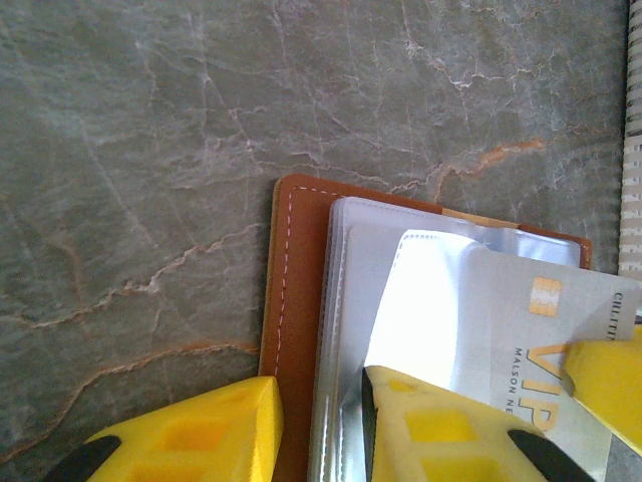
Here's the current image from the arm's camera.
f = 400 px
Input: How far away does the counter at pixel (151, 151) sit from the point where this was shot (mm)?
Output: 82
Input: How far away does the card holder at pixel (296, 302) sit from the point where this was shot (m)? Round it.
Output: 0.10
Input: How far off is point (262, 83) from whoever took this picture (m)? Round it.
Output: 0.10
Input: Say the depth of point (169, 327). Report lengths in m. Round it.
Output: 0.08
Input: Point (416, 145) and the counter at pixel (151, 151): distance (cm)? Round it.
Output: 8
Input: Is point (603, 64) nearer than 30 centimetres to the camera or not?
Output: yes
